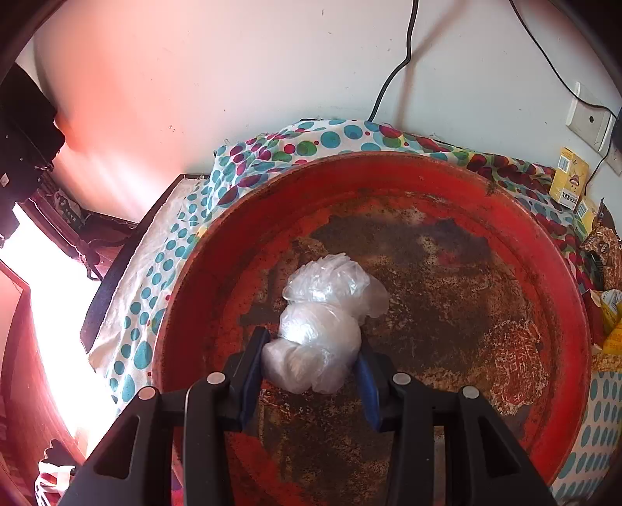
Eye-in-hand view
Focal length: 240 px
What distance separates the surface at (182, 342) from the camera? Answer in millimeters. 128 mm
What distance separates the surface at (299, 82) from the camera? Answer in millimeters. 271 mm
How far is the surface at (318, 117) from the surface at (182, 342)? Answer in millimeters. 343 mm
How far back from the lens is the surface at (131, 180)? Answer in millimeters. 651 mm
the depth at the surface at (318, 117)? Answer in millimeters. 310 mm
